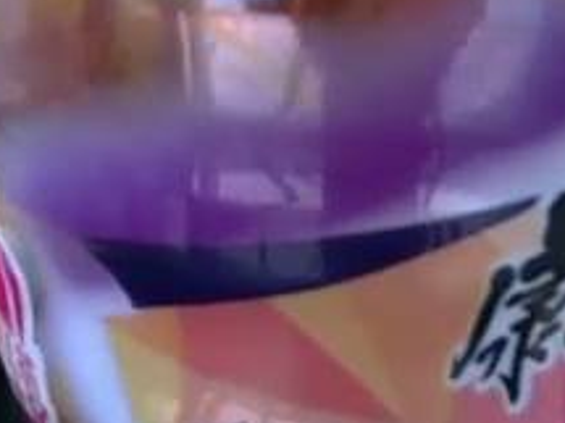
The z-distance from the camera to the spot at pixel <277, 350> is 6.1cm.
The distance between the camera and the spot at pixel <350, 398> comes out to 6.2cm.
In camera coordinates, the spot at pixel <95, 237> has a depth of 6.0cm.
